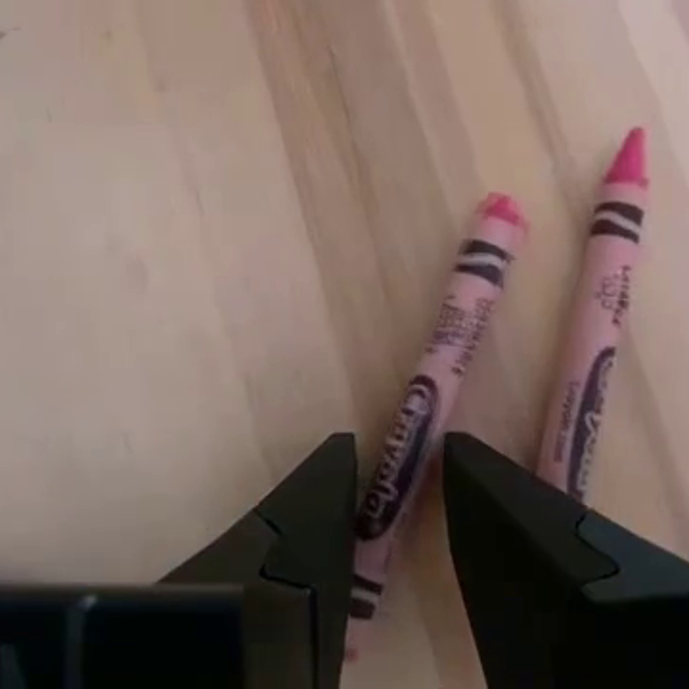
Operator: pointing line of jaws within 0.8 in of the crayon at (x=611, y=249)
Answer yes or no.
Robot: no
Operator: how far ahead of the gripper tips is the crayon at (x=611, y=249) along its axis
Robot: Estimated 17 mm.
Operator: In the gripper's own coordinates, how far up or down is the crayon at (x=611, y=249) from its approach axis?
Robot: You'd move 33 mm up.
